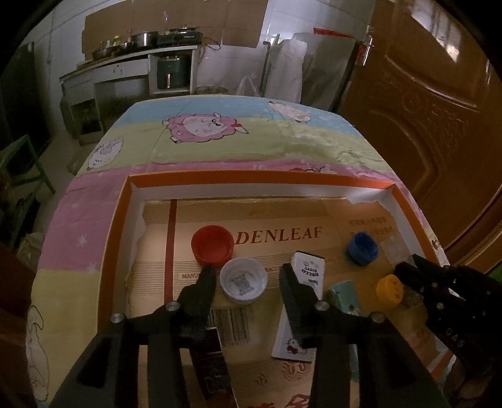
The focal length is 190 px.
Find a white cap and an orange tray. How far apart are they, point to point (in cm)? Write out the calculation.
White cap: pixel (243, 279), depth ≈ 12.1 cm
Orange tray: pixel (117, 238), depth ≈ 11.1 cm
Offset in the image plane ≈ 9.2 cm
Depth offset = 12.1 - 11.1 = 1.0 cm
Total distance = √(offset in the image plane² + depth offset²) = √(9.2² + 1.0²) = 9.3 cm
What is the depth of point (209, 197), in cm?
17.0
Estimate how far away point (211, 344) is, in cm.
8.3
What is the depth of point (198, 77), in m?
1.362
